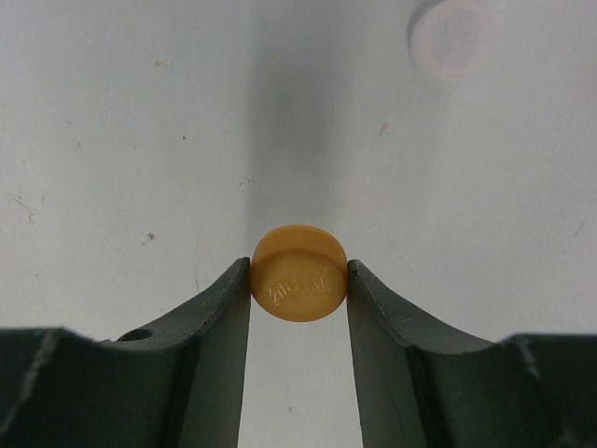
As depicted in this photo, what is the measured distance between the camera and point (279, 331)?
21.8cm

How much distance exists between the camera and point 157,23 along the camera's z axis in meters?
0.159

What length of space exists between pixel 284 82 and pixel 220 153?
0.150 ft

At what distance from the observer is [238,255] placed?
0.200 metres

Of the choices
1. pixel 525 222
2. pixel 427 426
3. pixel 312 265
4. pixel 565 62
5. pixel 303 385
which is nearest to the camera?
pixel 427 426

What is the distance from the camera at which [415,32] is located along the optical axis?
15.9cm

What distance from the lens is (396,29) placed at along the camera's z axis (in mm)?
159

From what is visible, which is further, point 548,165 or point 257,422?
point 257,422

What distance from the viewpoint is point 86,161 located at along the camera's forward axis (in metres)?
0.182

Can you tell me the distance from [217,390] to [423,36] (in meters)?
0.161

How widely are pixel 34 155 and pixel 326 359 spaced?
0.643ft

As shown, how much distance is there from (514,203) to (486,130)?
1.69 inches

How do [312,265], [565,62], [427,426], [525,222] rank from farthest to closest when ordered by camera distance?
1. [525,222]
2. [565,62]
3. [312,265]
4. [427,426]

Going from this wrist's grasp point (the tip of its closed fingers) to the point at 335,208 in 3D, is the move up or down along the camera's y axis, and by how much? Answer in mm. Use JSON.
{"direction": "up", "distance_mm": 26}

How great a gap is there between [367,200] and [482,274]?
8.0 centimetres

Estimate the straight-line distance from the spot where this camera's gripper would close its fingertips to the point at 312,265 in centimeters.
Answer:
1.7

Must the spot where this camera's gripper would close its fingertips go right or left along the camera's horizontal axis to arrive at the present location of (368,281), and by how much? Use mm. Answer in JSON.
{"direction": "right", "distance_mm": 22}

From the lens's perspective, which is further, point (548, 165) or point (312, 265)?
point (548, 165)

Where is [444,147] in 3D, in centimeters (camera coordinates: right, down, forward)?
(6.9, -3.8, 17.8)

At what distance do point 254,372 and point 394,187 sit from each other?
0.471 ft

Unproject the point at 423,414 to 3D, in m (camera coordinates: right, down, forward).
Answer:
(0.020, 0.032, 0.061)

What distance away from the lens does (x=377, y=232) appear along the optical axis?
0.194 m

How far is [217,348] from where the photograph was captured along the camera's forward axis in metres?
0.086

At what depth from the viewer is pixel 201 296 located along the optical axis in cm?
10.2

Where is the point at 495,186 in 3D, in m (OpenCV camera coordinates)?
(0.098, -0.020, 0.185)

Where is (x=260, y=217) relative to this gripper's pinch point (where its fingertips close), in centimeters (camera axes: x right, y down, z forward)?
(-2.1, -2.2, 4.2)
